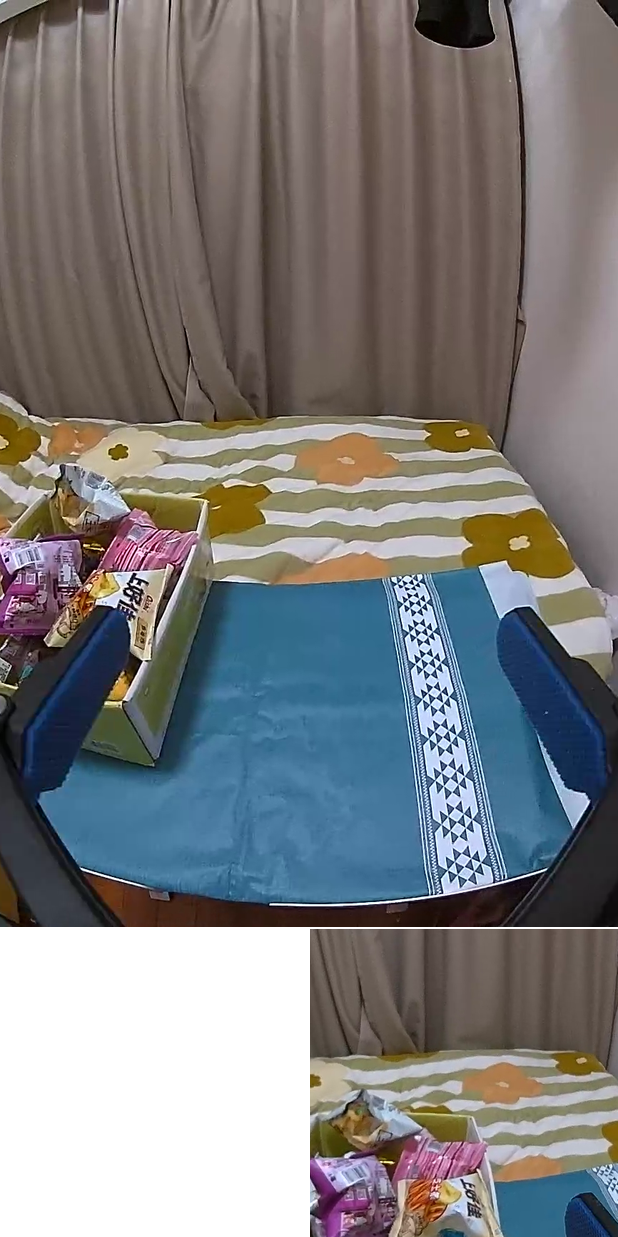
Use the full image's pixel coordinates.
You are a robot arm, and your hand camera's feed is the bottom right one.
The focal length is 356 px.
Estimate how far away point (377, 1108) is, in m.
0.504
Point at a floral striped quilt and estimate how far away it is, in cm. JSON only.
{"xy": [476, 1087], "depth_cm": 127.4}
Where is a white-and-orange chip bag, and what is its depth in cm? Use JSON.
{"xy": [447, 1216], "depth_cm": 36.2}
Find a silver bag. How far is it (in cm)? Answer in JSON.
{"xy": [369, 1124], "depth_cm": 49.9}
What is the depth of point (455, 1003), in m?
1.534
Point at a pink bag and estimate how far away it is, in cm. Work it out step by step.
Position in the image: (438, 1156)
Edge pixels: (397, 1163), (485, 1149)
Size in pixels = sqrt((485 - 397)^2 + (1163 - 1149)^2) = 89 px
Physical size ≈ 12.5 cm
Distance = focal length * physical size / size in pixels = 356 * 12.5 / 89 = 50.0 cm
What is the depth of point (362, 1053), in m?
1.572
